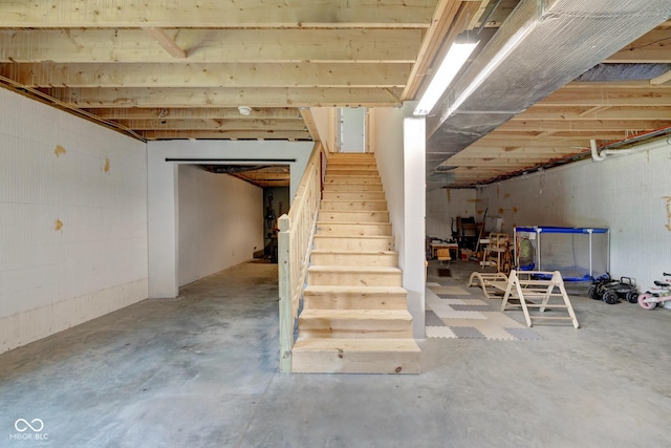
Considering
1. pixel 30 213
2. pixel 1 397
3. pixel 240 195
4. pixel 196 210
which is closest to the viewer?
pixel 1 397

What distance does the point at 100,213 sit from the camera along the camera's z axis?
433 centimetres

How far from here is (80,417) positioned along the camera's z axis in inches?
81.0

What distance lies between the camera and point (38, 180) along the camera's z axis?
3.45 meters

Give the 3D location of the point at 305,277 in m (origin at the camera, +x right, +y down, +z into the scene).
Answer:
(-0.35, 0.63, 3.64)

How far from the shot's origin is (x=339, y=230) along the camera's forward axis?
4.34 metres

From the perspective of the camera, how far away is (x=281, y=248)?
2562 mm

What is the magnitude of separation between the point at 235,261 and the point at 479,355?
744cm

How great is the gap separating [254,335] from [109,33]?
3.20 metres

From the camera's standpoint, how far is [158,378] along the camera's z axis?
2.56 metres

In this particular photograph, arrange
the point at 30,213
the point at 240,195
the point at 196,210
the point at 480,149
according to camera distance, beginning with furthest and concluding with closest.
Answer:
the point at 240,195 > the point at 196,210 > the point at 480,149 > the point at 30,213

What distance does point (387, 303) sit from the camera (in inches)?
123

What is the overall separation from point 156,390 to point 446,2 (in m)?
3.40

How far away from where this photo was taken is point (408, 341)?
280 cm

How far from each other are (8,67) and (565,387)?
18.9 ft

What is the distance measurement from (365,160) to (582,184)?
4.58 m

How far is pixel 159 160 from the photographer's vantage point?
17.5 feet

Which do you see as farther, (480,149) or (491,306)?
(480,149)

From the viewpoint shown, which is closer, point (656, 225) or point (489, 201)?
point (656, 225)

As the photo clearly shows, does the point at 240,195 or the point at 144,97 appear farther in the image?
the point at 240,195

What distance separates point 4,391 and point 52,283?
62.2 inches

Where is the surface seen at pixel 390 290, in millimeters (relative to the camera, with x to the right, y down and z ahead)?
(577, 693, 3219)

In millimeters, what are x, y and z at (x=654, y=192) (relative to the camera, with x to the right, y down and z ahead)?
(5047, -497, 4852)
